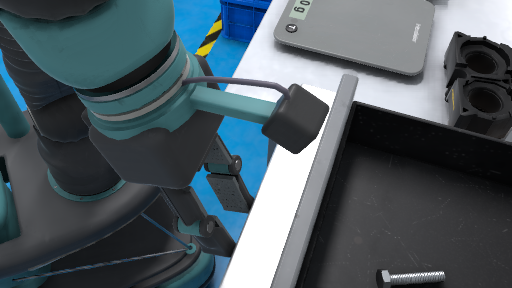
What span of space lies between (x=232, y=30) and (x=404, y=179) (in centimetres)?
142.5

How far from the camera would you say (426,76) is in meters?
0.70

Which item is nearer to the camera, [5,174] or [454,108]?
[454,108]

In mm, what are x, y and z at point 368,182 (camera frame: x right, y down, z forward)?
(111, 38, 483)

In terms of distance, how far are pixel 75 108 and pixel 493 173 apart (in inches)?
25.03

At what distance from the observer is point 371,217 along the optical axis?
46.1 cm

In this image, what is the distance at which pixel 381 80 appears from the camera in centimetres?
69.3

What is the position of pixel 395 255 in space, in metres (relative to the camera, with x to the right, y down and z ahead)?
(0.125, 0.100, 0.439)

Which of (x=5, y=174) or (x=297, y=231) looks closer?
(x=297, y=231)

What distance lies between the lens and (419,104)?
0.67 metres

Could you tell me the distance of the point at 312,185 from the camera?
388 millimetres

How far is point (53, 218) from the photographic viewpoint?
941 mm

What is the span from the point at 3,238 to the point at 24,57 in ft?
1.39

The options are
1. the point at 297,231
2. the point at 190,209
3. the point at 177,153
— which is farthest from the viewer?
the point at 297,231

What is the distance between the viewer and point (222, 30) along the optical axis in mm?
1864

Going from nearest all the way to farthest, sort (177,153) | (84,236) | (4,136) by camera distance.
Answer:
(177,153) < (84,236) < (4,136)

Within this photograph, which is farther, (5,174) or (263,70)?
(5,174)

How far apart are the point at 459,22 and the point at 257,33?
318 millimetres

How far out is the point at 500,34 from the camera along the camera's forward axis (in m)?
0.76

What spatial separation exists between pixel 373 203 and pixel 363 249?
50mm

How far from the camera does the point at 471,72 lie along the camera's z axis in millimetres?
637

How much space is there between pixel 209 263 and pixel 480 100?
2.540 feet

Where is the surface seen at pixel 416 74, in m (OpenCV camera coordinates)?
(0.223, -0.097, 0.683)
